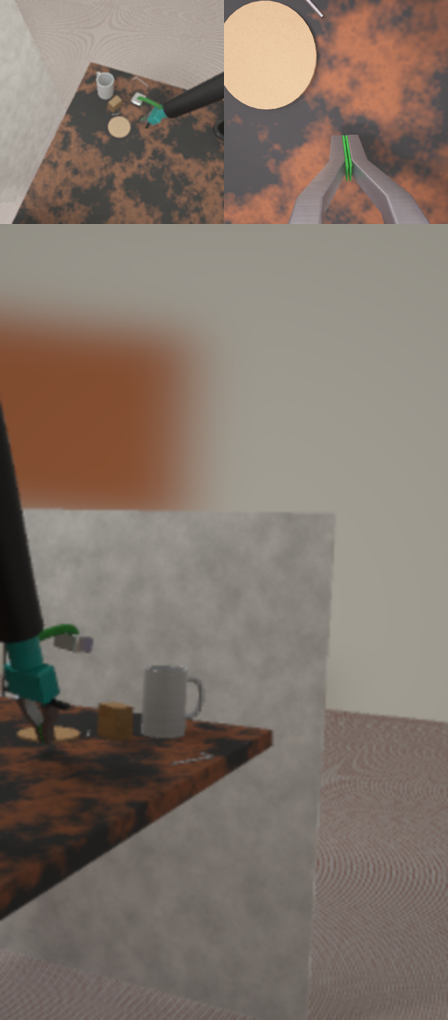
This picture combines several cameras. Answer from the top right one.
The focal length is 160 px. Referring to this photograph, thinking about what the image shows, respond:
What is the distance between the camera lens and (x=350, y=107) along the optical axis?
0.14 metres

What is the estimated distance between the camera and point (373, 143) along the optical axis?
0.14 metres

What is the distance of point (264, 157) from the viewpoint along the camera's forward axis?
15.0cm

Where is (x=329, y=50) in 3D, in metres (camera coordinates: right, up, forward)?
(-0.006, 0.053, 0.133)

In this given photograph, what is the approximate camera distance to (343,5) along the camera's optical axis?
12.8cm

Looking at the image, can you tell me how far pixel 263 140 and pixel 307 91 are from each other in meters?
0.07

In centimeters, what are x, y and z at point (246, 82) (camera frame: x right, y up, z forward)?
(-8.2, 2.7, 13.7)

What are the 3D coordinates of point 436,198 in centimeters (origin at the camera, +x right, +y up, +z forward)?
(8.7, -7.5, 14.5)

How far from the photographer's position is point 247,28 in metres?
0.13

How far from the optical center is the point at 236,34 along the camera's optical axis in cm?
13.2

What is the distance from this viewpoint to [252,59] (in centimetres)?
13.4

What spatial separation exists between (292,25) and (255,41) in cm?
3.5

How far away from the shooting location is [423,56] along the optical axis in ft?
0.42

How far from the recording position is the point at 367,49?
13.1 centimetres
